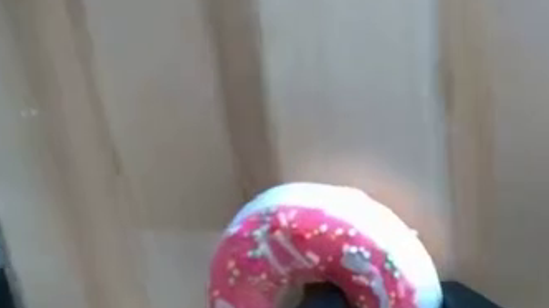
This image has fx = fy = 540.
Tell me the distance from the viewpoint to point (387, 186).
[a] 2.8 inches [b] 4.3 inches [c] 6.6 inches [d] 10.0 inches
b
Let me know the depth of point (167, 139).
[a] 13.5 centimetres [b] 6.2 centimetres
a
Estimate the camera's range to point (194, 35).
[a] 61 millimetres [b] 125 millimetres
b
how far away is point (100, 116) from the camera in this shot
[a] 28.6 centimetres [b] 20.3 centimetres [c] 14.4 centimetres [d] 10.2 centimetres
c
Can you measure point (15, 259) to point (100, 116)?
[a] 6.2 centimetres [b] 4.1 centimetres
a
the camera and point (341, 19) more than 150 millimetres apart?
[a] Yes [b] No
b
